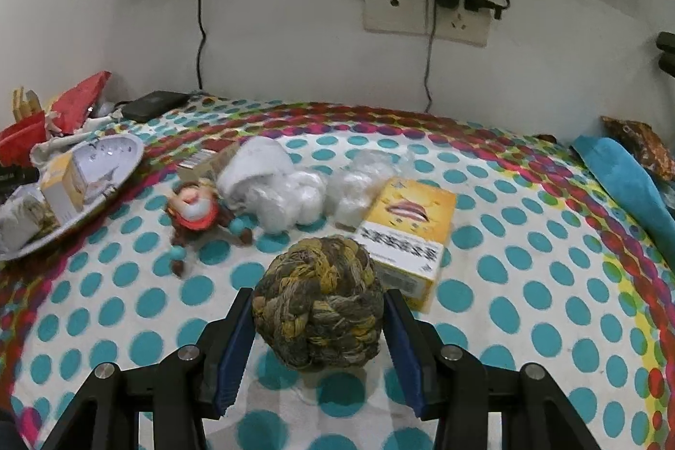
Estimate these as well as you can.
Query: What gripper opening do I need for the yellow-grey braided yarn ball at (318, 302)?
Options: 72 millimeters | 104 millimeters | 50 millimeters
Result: 50 millimeters
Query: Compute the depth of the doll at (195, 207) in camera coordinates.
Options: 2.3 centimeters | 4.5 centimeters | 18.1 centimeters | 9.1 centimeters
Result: 18.1 centimeters
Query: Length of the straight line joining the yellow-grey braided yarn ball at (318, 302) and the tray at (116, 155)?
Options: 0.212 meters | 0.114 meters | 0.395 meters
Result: 0.395 meters
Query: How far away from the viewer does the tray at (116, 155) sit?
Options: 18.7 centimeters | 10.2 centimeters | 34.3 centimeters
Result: 34.3 centimeters
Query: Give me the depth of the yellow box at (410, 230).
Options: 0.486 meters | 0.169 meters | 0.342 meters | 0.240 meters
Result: 0.169 meters
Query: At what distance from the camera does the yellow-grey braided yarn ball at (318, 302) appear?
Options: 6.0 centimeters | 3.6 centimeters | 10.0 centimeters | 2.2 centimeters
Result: 10.0 centimeters
